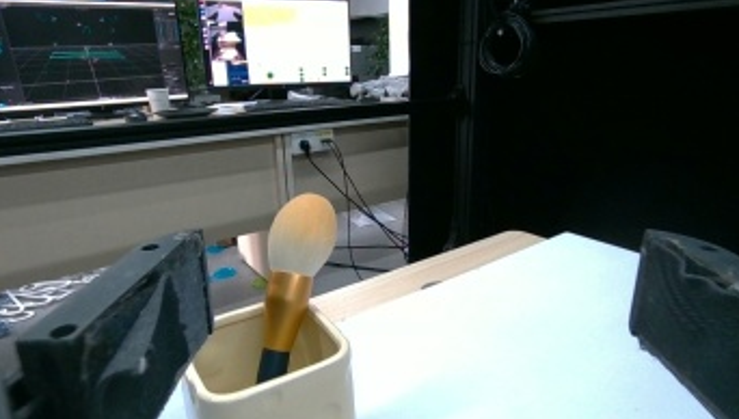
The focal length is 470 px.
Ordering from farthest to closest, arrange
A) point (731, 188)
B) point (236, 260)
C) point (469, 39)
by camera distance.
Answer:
1. point (236, 260)
2. point (469, 39)
3. point (731, 188)

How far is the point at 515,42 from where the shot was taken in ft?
4.27

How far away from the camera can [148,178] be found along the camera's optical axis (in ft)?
5.00

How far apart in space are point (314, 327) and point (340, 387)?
0.151 feet

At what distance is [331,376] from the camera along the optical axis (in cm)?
24.3

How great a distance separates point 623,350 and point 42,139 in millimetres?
1085

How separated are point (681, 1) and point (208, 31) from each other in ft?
4.84

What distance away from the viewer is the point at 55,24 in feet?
5.70

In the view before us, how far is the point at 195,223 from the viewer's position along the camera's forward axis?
5.397 feet

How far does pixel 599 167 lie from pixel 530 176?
22.1 cm

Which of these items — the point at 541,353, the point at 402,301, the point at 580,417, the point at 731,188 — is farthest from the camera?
the point at 731,188

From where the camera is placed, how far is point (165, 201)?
1.57 meters

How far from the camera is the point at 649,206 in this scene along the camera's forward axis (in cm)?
108.7

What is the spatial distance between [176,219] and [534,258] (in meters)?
1.32

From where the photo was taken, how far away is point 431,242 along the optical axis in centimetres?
165.6

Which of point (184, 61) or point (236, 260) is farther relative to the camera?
point (236, 260)

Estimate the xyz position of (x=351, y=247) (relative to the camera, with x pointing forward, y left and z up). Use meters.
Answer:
(2.213, 0.084, -0.179)

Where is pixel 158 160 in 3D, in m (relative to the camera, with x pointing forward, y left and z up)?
(1.525, 0.673, 0.155)

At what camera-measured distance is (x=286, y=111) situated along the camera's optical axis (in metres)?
1.24

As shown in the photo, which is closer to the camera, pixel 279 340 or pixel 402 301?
pixel 279 340

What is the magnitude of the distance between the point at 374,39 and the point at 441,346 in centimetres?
301.2

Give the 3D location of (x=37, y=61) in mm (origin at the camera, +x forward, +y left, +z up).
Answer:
(1742, 1204, 538)

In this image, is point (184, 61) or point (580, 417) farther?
point (184, 61)
